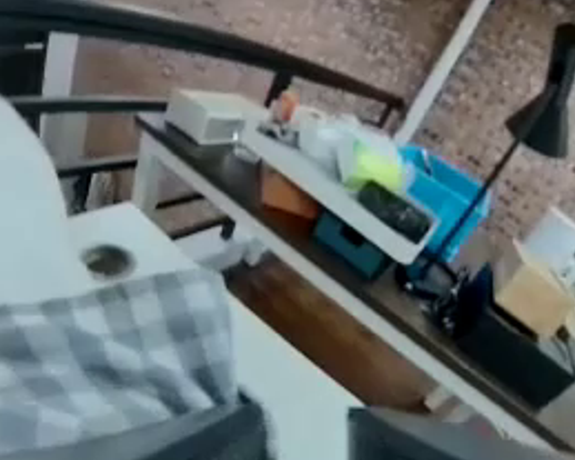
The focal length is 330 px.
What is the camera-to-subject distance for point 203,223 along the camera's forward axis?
1.438m

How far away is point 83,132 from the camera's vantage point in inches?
205.41

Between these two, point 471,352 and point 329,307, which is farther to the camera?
point 329,307

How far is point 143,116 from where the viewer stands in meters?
0.778

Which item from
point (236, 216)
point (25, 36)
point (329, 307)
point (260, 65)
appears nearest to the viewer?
point (236, 216)

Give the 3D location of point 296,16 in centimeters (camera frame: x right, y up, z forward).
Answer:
(6.8, 198.4, 284.3)

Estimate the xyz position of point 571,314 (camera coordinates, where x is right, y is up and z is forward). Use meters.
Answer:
(0.687, -0.198, 0.642)

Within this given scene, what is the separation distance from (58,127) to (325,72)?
538.4 cm

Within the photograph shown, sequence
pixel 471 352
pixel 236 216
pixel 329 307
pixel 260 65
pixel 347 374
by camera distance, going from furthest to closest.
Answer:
pixel 329 307 → pixel 347 374 → pixel 260 65 → pixel 236 216 → pixel 471 352

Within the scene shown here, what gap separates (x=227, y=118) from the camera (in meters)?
0.776

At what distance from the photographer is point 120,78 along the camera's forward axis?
452.3 cm

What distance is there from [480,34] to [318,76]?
1.614 m

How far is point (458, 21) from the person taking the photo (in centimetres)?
212.9

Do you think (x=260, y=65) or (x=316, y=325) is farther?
(x=316, y=325)

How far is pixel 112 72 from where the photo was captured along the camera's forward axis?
182.75 inches

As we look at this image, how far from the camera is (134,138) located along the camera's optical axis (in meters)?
4.597

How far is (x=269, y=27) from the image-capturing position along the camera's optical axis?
3022 mm

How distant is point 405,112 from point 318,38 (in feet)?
3.439

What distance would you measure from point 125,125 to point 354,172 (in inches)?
197.48

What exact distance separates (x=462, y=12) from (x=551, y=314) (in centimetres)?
258.4

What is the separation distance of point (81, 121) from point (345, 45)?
466.2cm

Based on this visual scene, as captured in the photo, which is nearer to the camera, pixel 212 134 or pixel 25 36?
pixel 212 134

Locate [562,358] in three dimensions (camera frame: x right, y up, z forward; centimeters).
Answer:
(45.4, -20.9, 43.1)
